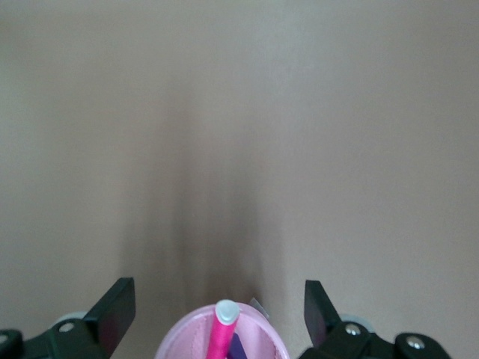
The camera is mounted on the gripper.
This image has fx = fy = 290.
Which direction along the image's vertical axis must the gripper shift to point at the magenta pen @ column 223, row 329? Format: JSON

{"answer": "down"}

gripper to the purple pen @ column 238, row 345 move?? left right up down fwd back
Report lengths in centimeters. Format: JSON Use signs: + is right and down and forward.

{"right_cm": 0.9, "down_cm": 5.4, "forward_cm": 2.4}

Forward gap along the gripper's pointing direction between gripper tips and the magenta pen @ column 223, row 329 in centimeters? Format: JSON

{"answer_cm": 0.9}

